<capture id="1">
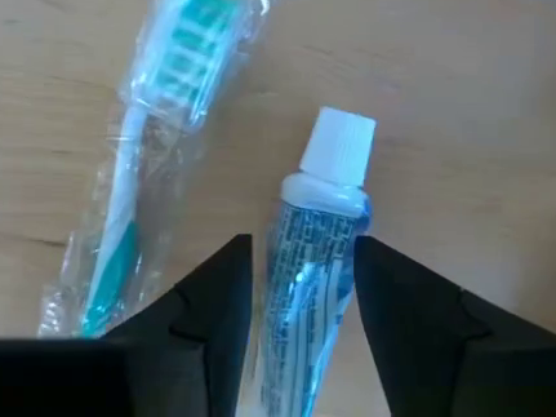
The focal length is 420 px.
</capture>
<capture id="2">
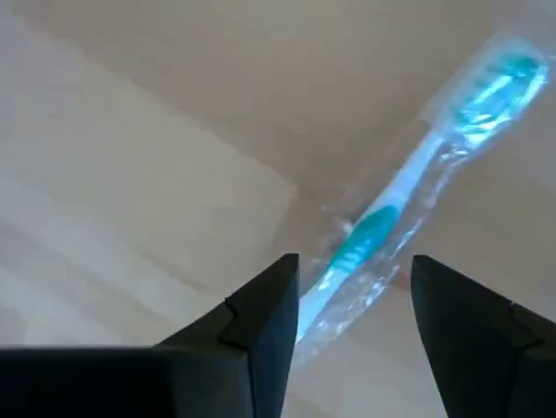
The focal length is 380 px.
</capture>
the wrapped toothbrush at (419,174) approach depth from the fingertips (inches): 1.7
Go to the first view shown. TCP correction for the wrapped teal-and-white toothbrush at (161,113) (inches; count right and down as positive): (-1.5, -1.3)
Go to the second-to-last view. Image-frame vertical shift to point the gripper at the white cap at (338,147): up
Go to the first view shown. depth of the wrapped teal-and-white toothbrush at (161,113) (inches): 4.4
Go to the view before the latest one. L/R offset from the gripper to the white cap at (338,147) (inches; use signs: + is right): +0.3
